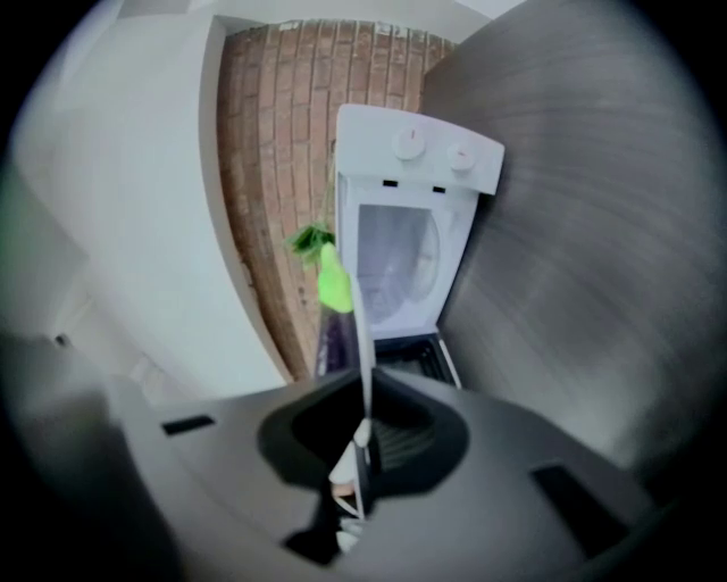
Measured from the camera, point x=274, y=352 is 88.7 centimetres away.
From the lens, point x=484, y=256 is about 26.7 centimetres away.
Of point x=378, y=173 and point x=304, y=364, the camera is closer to point x=378, y=173.
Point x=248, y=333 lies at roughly 69.6 centimetres from the camera.
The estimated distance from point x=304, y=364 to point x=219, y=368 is 59.6 centimetres.
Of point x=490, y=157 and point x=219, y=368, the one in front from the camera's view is point x=490, y=157.
